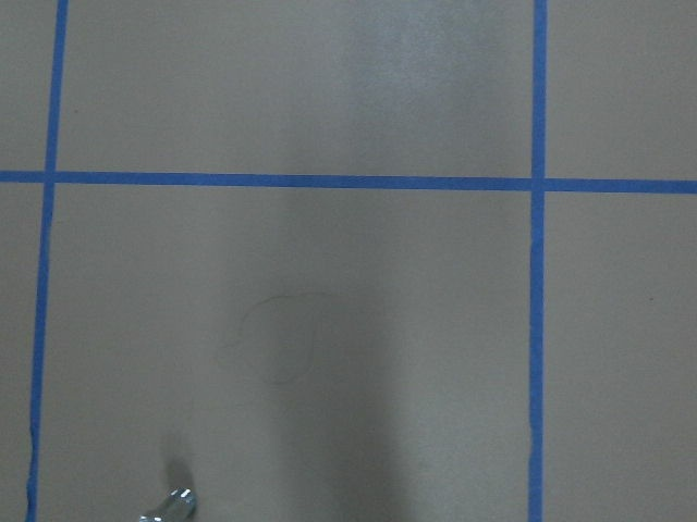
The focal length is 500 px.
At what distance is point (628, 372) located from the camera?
36.9 centimetres

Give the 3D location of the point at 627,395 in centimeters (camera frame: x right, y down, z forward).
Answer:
(20.5, 10.0, 36.8)

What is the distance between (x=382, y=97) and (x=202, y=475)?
13.16 inches

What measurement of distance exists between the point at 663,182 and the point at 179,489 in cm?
44.2

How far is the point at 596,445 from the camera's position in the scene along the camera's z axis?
0.37m

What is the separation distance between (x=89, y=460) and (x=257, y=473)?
14.1cm

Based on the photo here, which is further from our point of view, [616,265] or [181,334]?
[181,334]

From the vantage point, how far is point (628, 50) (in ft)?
1.24

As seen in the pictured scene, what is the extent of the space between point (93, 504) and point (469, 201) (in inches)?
15.34

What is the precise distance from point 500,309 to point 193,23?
342 millimetres

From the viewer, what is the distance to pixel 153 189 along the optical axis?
416 millimetres

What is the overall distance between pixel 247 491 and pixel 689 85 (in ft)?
1.50

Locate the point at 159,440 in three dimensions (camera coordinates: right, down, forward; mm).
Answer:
(-153, 147, 405)

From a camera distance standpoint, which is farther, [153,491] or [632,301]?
[153,491]

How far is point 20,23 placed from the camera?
1.434 feet

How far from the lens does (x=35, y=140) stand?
1.410ft

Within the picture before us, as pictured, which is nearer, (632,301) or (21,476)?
(632,301)

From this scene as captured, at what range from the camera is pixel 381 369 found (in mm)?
389

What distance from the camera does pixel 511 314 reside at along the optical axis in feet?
1.25

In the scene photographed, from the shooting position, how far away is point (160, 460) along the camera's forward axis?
405 mm

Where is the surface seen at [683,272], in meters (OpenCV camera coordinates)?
(0.245, 0.010, 0.367)
